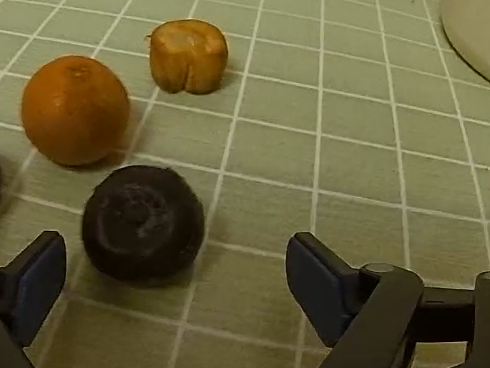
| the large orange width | 0.043 m |
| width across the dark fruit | 0.040 m |
